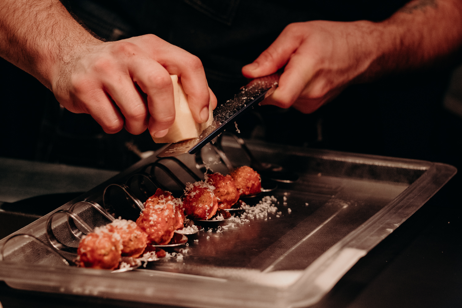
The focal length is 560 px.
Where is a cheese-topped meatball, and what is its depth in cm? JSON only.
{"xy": [158, 219], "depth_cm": 47.7}
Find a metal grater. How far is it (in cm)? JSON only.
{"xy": [226, 114], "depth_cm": 51.3}
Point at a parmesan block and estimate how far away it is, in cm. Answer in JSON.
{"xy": [183, 118], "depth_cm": 48.3}
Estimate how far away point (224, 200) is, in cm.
55.1
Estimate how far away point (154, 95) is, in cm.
44.6
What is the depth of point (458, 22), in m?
0.742
